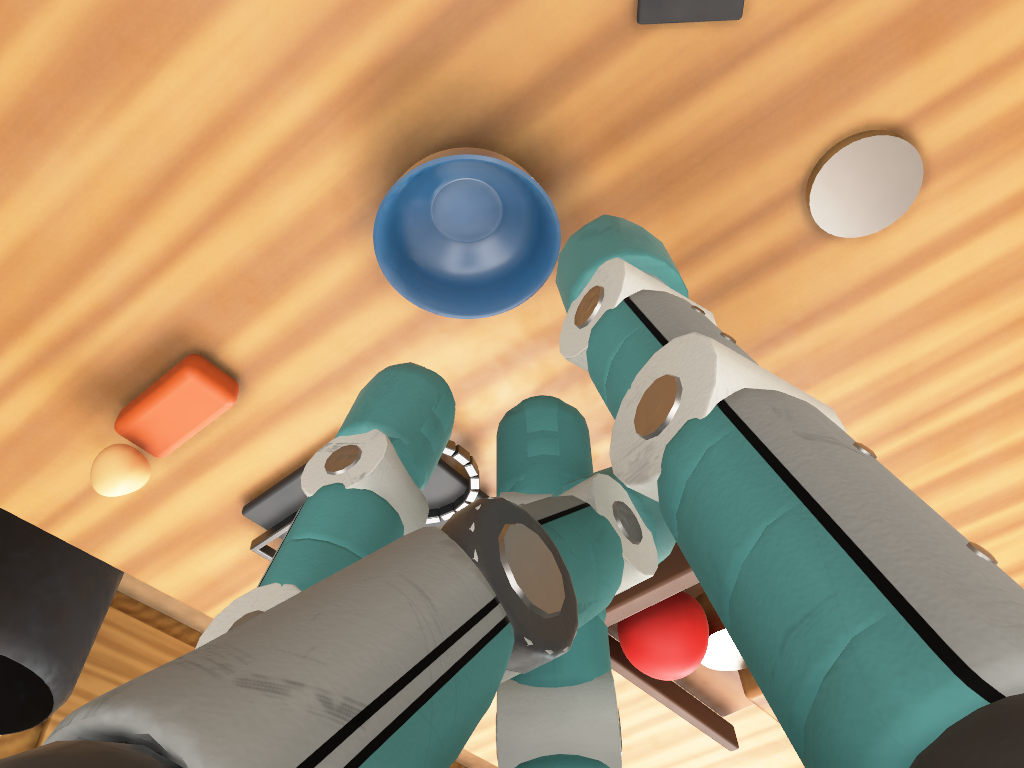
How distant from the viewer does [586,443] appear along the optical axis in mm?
156

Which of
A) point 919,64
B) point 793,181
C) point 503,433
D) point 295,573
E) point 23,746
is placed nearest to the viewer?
point 295,573

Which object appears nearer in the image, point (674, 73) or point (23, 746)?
point (674, 73)

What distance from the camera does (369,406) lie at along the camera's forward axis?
0.145m

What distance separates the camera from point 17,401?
1.988 feet

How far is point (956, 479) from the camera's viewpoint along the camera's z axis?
0.713 metres

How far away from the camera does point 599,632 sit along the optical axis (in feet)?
0.430

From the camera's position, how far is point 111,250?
530 mm

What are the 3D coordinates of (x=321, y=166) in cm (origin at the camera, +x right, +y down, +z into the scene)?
(-11.5, -13.1, 50.1)

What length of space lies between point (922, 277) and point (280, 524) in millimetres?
521

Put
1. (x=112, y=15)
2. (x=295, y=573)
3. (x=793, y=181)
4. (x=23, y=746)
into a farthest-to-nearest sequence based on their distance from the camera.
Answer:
(x=23, y=746)
(x=793, y=181)
(x=112, y=15)
(x=295, y=573)

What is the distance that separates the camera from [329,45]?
456 mm

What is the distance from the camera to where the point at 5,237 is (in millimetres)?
521

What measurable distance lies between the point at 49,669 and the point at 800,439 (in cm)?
181.1

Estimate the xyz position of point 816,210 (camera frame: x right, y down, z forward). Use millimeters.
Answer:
(194, -110, 528)

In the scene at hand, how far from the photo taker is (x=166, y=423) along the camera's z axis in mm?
592

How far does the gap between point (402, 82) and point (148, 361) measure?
0.904 ft

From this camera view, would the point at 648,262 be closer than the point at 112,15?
Yes

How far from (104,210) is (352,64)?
7.24 inches

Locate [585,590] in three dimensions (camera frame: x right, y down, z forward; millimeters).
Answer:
(9, 24, 98)

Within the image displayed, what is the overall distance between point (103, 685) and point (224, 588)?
1.600m

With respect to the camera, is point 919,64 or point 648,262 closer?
point 648,262

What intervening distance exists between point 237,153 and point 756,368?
47.0 centimetres
